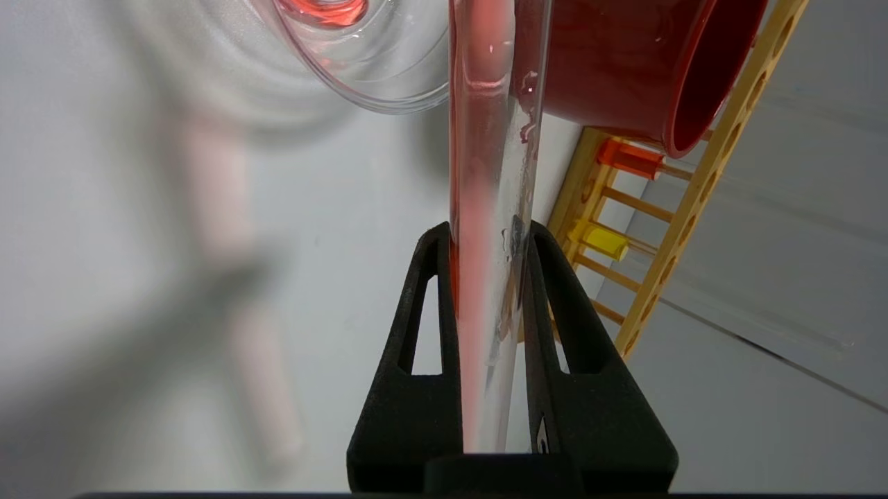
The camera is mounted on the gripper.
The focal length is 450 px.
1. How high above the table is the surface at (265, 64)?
0.0 centimetres
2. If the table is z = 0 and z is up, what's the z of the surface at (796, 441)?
24.5 centimetres
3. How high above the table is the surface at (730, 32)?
8.7 centimetres
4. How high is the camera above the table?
13.1 centimetres
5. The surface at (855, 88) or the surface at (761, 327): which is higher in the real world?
the surface at (761, 327)
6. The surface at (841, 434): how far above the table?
26.7 centimetres
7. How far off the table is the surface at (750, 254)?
13.5 centimetres
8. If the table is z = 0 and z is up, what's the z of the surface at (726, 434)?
19.7 centimetres
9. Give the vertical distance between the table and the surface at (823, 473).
27.4 centimetres
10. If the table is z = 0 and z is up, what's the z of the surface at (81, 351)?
0.0 centimetres
